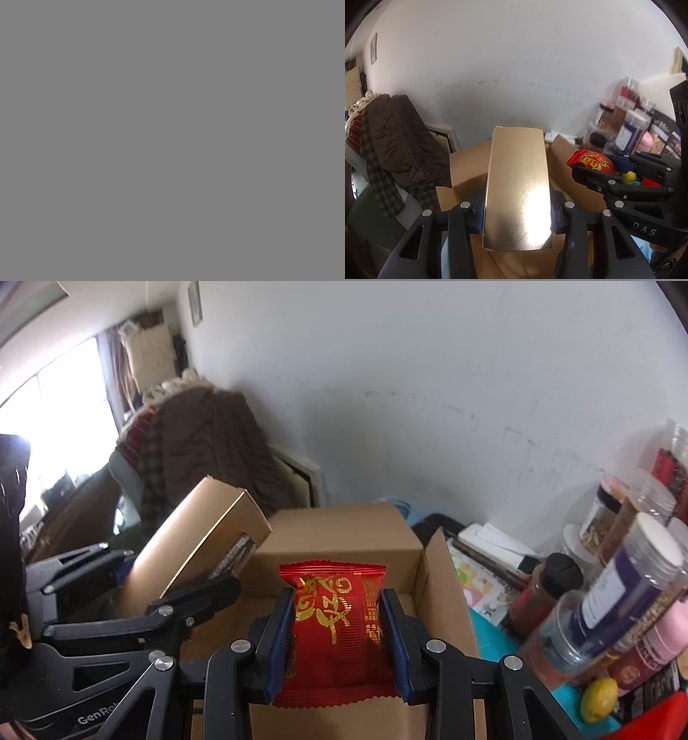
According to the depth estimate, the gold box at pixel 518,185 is 88 mm from the camera.
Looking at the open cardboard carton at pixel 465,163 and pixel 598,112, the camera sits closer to the open cardboard carton at pixel 465,163.
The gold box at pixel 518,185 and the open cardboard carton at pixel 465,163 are 243 mm apart.
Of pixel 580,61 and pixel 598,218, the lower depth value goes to pixel 598,218.
